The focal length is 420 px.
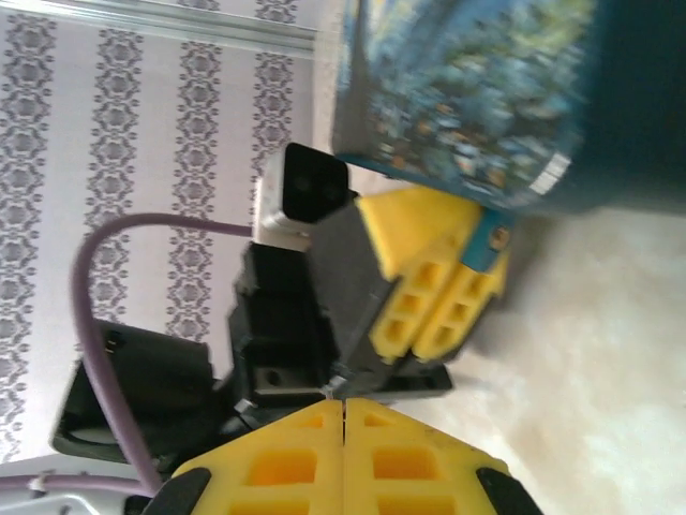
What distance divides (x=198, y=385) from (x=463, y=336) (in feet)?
0.420

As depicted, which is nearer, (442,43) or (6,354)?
(442,43)

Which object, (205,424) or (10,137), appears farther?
(10,137)

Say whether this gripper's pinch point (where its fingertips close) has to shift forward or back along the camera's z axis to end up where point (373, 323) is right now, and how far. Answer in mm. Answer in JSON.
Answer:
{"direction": "forward", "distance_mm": 45}

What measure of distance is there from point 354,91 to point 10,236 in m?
0.719

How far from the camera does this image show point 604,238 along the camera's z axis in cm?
14.6

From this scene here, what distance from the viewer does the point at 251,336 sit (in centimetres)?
15.7

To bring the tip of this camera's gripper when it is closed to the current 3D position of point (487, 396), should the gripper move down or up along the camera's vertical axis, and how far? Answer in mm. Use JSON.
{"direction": "down", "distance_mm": 32}

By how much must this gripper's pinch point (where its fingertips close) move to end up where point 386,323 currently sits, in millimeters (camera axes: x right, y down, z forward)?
(14, -15, 48)

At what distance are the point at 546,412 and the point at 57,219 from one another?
76.4 cm

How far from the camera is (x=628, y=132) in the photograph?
67mm

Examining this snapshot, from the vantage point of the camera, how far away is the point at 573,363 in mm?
157

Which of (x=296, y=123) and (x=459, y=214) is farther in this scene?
(x=296, y=123)

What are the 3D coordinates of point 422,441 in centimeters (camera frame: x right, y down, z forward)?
(1.4, 3.0, 7.1)

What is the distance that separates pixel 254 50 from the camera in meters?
0.794

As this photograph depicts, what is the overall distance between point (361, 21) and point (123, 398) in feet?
0.630

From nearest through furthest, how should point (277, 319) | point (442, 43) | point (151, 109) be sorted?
point (442, 43)
point (277, 319)
point (151, 109)

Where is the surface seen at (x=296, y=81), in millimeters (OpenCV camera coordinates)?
(-90, -346, 804)

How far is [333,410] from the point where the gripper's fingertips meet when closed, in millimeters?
11

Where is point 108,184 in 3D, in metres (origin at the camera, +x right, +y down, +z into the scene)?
(-0.397, -0.132, 0.709)

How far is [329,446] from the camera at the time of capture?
7.0 centimetres

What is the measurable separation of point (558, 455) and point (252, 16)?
2.728 ft

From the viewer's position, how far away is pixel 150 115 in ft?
2.418

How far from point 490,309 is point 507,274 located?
0.073 feet

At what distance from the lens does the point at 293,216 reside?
20.6 cm

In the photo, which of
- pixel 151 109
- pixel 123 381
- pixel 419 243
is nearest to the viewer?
pixel 419 243

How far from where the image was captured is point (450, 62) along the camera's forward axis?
0.330 ft
